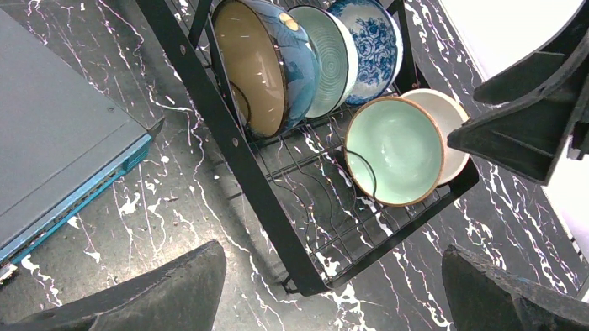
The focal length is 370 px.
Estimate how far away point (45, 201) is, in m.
0.245
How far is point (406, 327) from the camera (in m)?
0.425
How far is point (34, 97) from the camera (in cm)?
25.9
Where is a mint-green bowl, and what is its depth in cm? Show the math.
Position in the image: (393, 138)
Opposite edges: (376, 199), (412, 102)
Size in pixels = sqrt((412 - 376)^2 + (199 - 102)^2) = 103 px
Physical size ≈ 11.7 cm
Depth = focal length * physical size / size in pixels = 370 * 11.7 / 103 = 42.0 cm
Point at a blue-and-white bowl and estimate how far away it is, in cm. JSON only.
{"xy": [363, 16], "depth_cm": 42.6}
